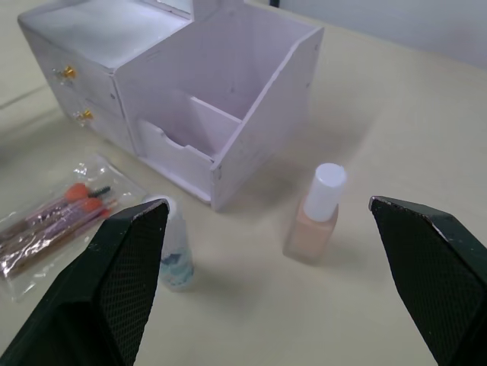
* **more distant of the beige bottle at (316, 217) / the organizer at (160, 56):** the organizer
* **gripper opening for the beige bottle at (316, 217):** 0.03 metres
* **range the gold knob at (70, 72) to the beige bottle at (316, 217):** 0.29 metres
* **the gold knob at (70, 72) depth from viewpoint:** 0.32 metres
